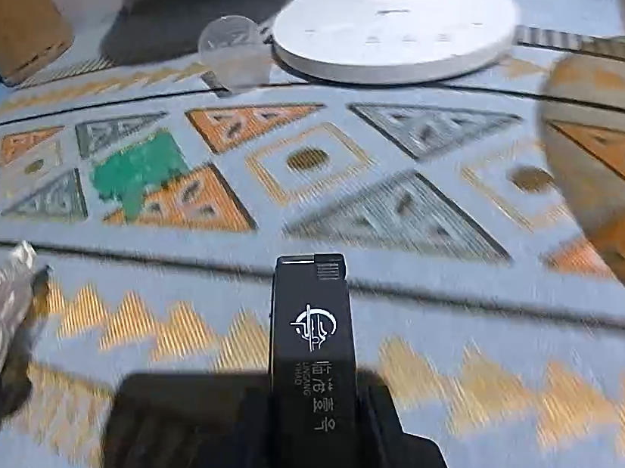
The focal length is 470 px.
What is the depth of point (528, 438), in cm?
11.9
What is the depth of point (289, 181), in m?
0.202
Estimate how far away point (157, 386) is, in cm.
15.6
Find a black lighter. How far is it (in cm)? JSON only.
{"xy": [311, 348], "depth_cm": 13.2}
